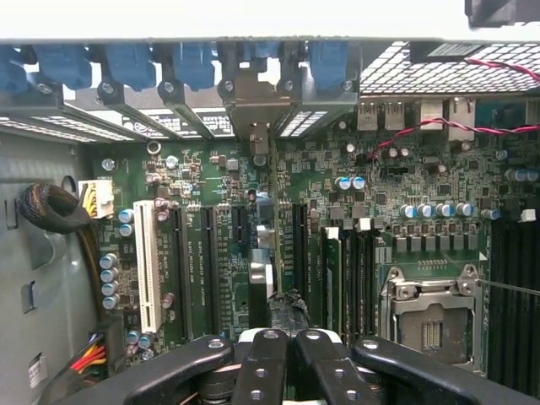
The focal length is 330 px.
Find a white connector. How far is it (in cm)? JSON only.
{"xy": [143, 208], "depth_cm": 21.0}
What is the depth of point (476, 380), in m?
0.079
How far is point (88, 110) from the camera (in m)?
0.125
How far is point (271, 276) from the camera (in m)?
0.164
